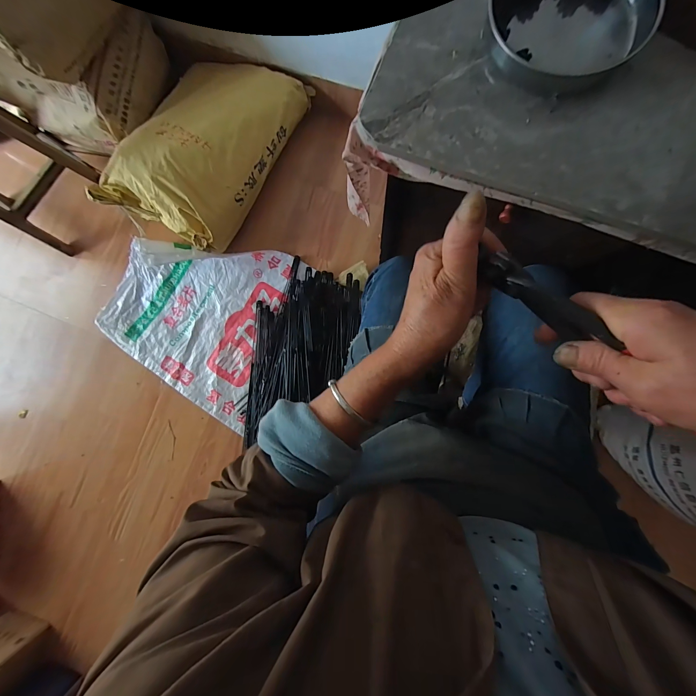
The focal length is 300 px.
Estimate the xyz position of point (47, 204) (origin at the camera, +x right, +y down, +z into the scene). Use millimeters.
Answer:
(-1120, -535, 1125)

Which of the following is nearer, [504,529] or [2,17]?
[504,529]

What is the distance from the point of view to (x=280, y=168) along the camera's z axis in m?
1.140

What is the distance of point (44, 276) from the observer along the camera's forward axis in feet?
4.084

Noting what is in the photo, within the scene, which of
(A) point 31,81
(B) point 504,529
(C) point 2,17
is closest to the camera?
(B) point 504,529

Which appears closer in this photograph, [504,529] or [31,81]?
[504,529]

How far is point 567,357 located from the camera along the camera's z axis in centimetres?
21.0

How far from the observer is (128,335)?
1.142 metres

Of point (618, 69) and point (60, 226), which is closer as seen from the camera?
point (618, 69)

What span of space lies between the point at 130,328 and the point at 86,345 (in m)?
0.200

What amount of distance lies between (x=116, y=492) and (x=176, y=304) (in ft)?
2.525

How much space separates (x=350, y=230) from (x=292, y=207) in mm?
245

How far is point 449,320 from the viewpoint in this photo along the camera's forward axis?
8.43 inches

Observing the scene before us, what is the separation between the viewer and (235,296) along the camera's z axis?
1.116 metres

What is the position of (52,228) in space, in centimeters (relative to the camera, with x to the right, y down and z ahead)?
(-115.6, -46.8, 117.9)

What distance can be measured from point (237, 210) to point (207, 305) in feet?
1.174

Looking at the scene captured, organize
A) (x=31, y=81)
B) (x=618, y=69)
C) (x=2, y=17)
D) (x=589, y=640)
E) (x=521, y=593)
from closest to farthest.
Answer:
(x=589, y=640)
(x=521, y=593)
(x=618, y=69)
(x=2, y=17)
(x=31, y=81)

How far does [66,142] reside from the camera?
1.281 meters

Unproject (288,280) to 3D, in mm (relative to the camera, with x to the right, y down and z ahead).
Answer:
(-220, -249, 1109)

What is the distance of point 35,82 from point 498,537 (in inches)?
68.58

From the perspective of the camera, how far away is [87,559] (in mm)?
1201

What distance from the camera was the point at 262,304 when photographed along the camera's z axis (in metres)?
1.098

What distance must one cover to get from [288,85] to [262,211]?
40.5 cm
